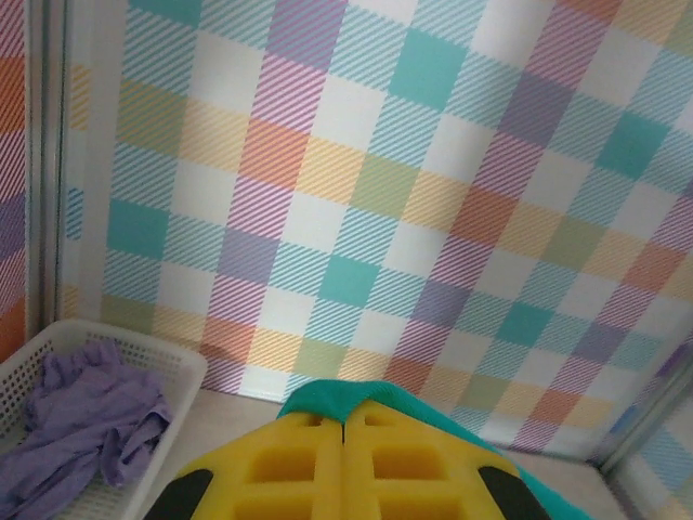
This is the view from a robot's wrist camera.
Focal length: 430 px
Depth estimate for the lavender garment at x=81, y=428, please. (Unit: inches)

23.4in

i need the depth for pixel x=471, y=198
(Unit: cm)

67.4cm

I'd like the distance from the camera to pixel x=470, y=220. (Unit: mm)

690mm

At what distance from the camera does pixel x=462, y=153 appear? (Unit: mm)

639mm

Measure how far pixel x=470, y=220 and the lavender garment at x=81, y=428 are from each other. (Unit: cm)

65.8cm

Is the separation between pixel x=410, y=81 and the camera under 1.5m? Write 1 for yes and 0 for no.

1

